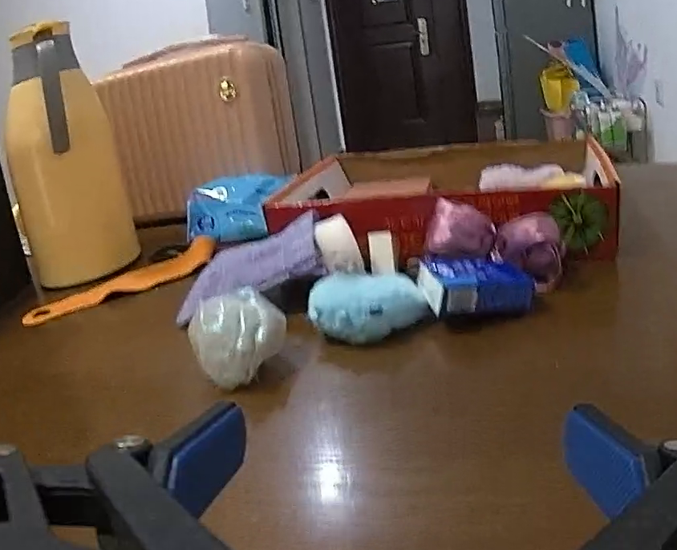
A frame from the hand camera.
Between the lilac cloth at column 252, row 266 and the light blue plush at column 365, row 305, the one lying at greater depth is the lilac cloth.
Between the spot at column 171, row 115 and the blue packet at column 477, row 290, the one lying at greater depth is the spot at column 171, row 115.
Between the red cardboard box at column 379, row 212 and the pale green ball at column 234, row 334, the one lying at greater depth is the red cardboard box.
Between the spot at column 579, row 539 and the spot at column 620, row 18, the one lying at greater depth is the spot at column 620, row 18.
